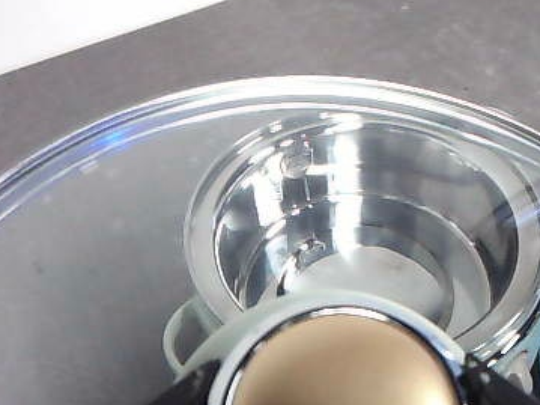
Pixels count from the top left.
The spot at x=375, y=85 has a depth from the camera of 19.4 centimeters.
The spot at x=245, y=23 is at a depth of 83.1 centimeters.
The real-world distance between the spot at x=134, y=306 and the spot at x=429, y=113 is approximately 43.7 centimeters.
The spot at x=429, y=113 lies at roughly 19.5 centimeters from the camera.
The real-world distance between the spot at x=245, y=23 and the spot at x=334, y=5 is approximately 11.0 centimeters.
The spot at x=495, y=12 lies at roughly 79.8 centimeters from the camera.
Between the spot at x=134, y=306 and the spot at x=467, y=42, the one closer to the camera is the spot at x=134, y=306.
